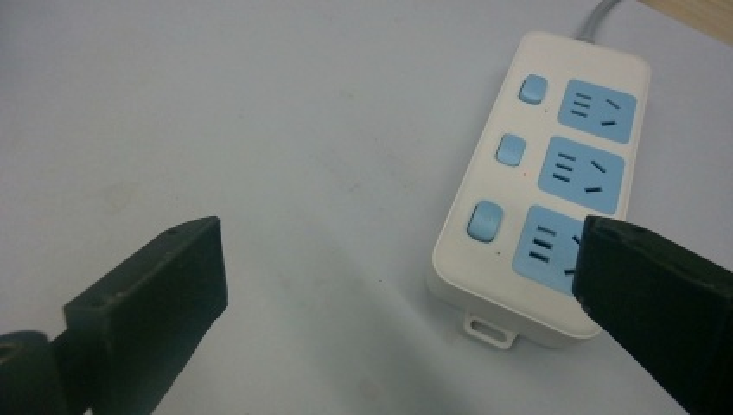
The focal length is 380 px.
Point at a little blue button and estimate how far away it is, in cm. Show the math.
Pixel: (484, 222)
Endpoints: (473, 217), (499, 226)
Apparent size = √((499 − 473)² + (226 − 217)²) = 28 px
Actual size ≈ 1.1 cm
Depth = focal length × actual size / apparent size = 380 × 1.1 / 28 = 14.9 cm
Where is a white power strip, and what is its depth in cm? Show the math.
Pixel: (550, 168)
Endpoints: (463, 176), (625, 213)
Apparent size = √((625 − 463)² + (213 − 176)²) = 166 px
Actual size ≈ 7.0 cm
Depth = focal length × actual size / apparent size = 380 × 7.0 / 166 = 16.0 cm
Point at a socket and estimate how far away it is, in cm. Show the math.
Pixel: (581, 175)
Endpoints: (545, 163), (619, 186)
Apparent size = √((619 − 545)² + (186 − 163)²) = 77 px
Actual size ≈ 3.3 cm
Depth = focal length × actual size / apparent size = 380 × 3.3 / 77 = 16.3 cm
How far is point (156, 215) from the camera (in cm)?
20.0
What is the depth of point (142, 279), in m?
0.065
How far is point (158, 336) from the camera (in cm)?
6.9
